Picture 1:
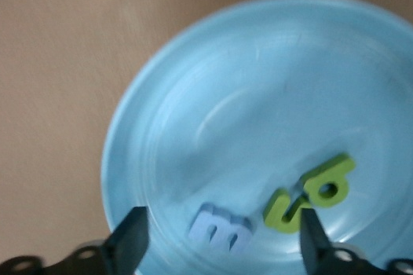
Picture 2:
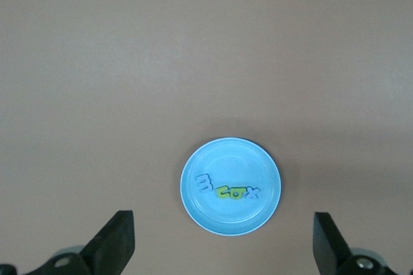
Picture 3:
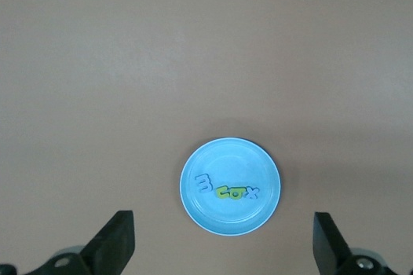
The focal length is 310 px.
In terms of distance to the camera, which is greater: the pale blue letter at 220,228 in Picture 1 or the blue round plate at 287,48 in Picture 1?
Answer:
The pale blue letter.
